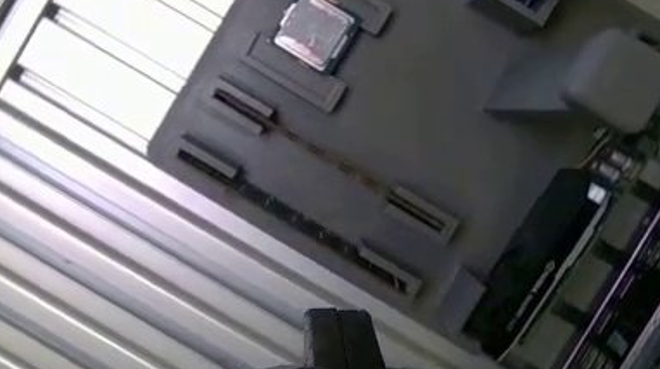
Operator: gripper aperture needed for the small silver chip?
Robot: 1.4 in
